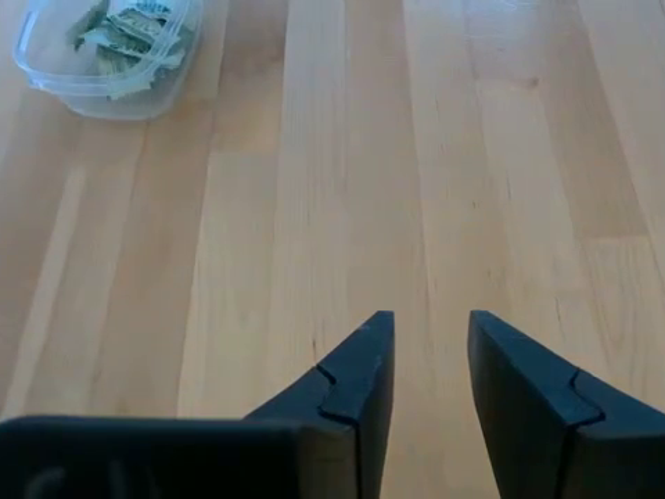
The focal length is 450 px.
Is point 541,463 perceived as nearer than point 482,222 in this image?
Yes

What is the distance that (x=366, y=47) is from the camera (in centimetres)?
34.2

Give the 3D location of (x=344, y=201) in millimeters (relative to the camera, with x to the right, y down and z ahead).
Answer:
(8, -31, 289)

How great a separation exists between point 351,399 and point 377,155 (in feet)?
0.81

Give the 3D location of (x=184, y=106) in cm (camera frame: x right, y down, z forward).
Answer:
(-10.3, -10.1, 32.8)

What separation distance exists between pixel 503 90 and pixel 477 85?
0.02m

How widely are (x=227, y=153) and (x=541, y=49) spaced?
0.816ft

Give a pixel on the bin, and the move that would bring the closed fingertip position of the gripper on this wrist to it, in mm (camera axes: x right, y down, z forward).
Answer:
(105, 51), offset (-175, -155, 213)

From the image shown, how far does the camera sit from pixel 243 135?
315 mm

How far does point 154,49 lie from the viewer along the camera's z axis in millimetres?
318

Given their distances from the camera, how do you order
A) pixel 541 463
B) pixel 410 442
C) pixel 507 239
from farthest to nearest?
pixel 507 239
pixel 410 442
pixel 541 463

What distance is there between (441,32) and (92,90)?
0.826ft

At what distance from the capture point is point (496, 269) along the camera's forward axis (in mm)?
262

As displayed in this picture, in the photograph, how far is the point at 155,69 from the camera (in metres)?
0.32

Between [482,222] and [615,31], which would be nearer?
[482,222]

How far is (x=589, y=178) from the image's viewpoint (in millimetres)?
283

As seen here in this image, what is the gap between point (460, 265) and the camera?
0.27 metres

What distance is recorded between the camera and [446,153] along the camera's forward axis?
0.30 m
